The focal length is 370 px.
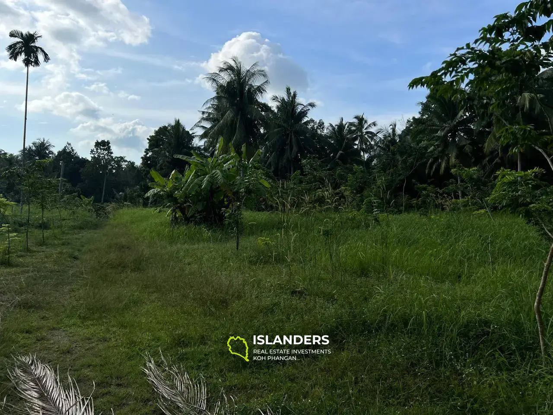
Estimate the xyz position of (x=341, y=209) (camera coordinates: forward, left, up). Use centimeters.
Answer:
(774, -136, -5)

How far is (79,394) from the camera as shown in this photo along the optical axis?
8.14 ft

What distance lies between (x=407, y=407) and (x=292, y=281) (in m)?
2.39

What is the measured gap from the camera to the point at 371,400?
245 centimetres

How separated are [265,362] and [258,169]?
24.6 feet

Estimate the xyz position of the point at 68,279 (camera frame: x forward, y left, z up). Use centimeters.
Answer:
(577, 325, -112)

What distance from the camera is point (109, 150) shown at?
2069 inches

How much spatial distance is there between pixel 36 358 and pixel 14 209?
20801 mm

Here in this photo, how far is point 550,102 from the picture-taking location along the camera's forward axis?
56.3ft

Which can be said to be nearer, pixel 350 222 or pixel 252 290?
pixel 252 290

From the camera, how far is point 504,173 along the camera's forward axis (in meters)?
3.06

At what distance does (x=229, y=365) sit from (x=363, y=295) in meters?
1.70

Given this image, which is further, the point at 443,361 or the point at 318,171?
the point at 318,171

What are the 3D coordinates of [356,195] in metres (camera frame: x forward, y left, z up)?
(11.80, -2.57, 0.39)

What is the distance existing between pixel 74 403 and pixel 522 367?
3.01 m

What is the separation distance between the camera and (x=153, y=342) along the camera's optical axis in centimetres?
340

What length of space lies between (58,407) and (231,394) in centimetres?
108

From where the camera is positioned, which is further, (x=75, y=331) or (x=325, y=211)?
(x=325, y=211)

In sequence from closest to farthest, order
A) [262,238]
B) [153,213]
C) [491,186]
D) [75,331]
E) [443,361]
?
[443,361] → [75,331] → [262,238] → [491,186] → [153,213]

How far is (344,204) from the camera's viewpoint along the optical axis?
8.20 m

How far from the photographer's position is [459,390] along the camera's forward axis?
8.03ft

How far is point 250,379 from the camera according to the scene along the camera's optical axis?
2814mm

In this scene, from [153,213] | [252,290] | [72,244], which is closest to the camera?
[252,290]
